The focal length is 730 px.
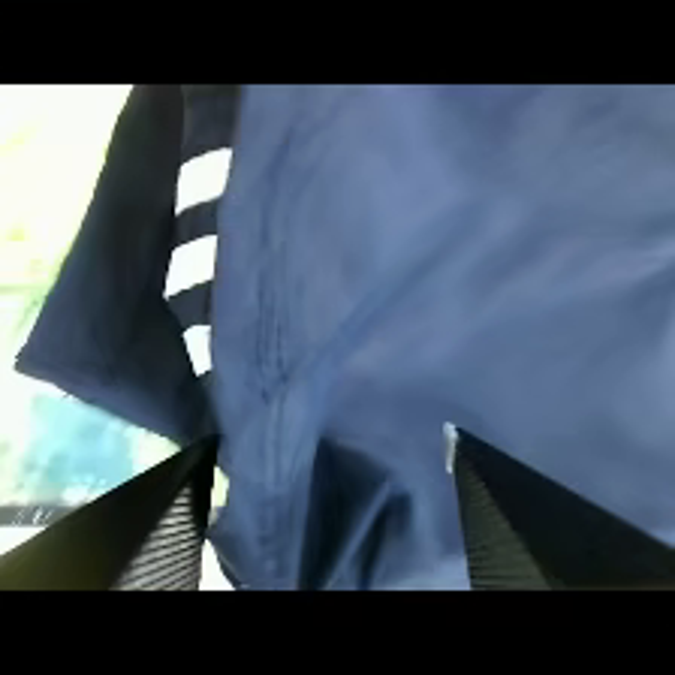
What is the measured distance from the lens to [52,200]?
17.1cm

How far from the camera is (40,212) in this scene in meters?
0.171

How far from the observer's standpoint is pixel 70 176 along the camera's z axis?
17.1 cm

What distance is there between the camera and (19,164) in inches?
6.55

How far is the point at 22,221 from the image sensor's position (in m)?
0.170

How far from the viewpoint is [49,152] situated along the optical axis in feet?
0.551

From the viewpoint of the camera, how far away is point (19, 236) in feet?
0.559
